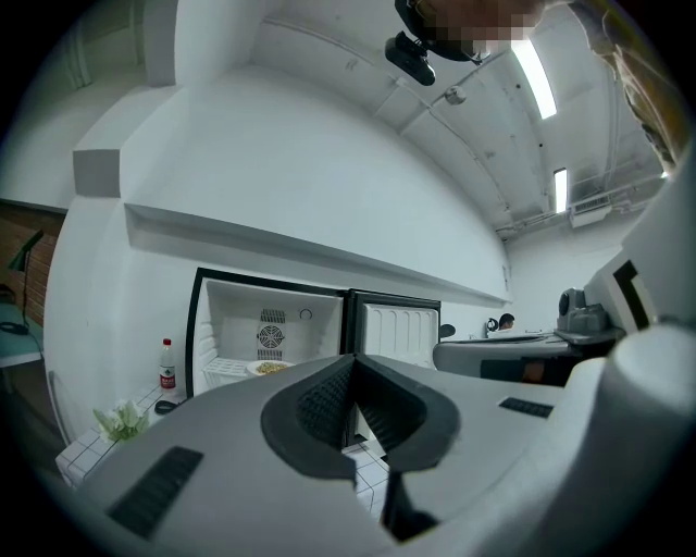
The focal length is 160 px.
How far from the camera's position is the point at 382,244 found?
0.915 metres

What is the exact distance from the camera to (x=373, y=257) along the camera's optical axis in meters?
0.864

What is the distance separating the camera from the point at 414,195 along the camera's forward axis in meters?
1.220

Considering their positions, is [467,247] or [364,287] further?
[467,247]

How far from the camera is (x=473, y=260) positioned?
1.669m

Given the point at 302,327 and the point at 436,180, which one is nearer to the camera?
the point at 302,327

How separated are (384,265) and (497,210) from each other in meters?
2.987

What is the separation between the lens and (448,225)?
144.7 cm

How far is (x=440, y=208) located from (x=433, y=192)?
0.180m

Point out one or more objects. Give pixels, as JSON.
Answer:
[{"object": "plate", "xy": [266, 369]}]

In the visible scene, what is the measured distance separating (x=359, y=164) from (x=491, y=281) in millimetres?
2364

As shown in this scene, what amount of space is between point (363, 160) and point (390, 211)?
407 mm

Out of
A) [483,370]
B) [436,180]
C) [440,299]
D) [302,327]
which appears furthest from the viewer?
[436,180]

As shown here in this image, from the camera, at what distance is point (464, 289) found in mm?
1531

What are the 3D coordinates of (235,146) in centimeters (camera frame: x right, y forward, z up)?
(-54.8, 56.2, 62.6)

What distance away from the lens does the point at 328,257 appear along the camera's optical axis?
0.865m

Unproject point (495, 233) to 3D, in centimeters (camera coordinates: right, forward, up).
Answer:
(300.3, 269.5, 91.3)

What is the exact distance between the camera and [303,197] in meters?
0.713
